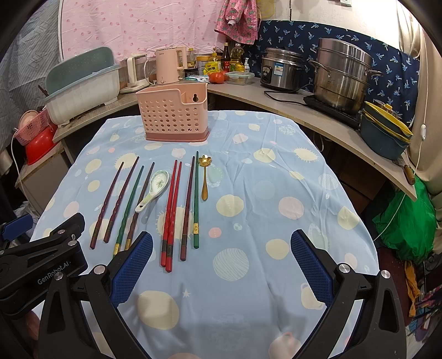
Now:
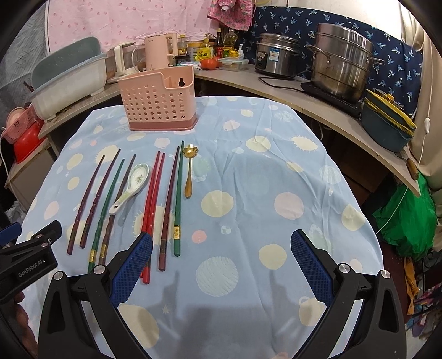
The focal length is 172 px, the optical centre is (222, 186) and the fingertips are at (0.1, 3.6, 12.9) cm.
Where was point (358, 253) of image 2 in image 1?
[354, 249]
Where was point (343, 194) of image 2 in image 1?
[339, 198]
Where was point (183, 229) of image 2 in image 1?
[201, 226]
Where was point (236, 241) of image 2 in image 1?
[246, 236]
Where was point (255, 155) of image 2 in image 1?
[261, 165]
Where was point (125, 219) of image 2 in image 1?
[148, 217]
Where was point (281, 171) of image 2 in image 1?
[284, 179]
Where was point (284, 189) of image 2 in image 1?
[287, 194]
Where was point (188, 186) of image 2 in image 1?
[204, 190]
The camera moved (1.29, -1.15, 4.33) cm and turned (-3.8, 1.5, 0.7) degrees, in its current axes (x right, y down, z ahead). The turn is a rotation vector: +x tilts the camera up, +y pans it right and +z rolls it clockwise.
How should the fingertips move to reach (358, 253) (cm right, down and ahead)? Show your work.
In image 1: (354, 249)
Lens distortion: too large to triangulate
Estimated depth: about 17.7 cm
Right of the camera: about 20.0 cm
Down from the camera: about 9.8 cm
From the fingertips = (right, down, depth) - fingertips = (20.0, 9.8, 17.7) - (0.1, 3.6, 12.9) = (19.9, 6.2, 4.8) cm
If I closed now, would that point be between the fingertips? no
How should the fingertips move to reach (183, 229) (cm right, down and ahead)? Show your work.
In image 1: (201, 226)
Lens distortion: too large to triangulate
Estimated depth: about 21.6 cm
Right of the camera: about -5.0 cm
Down from the camera: about 5.7 cm
From the fingertips = (right, down, depth) - fingertips = (-5.0, 5.7, 21.6) - (0.1, 3.6, 12.9) = (-5.1, 2.1, 8.7) cm
If I closed now, would that point be between the fingertips? no
